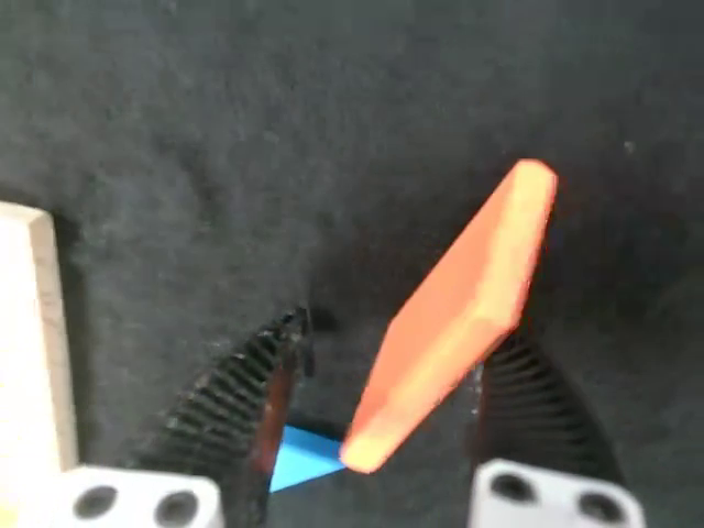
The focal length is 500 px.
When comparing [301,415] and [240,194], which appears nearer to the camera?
[240,194]

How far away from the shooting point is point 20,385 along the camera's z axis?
13.1 cm

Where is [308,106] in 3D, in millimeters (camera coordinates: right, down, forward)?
(-7, -30, 100)

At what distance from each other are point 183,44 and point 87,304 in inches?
2.64

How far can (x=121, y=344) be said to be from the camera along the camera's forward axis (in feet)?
0.42

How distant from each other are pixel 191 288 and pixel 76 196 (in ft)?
0.10

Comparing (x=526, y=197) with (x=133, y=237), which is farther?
(x=133, y=237)

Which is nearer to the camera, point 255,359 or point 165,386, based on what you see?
point 255,359

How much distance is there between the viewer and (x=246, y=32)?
0.310 feet

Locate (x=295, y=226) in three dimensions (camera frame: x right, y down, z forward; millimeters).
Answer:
(-11, -7, 111)

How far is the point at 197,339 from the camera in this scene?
126mm

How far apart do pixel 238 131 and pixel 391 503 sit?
113mm

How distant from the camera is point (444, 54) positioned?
0.309ft

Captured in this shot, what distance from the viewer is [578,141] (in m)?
0.10

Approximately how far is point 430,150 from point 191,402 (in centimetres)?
6.8

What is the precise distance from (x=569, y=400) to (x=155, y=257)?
93 mm

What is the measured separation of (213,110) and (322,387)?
0.239 feet

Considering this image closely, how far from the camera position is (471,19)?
91mm

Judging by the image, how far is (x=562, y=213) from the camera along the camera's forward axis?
106 mm

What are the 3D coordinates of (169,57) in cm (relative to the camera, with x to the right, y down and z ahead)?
(-3.4, -3.8, 9.7)

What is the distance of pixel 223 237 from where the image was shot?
0.371ft
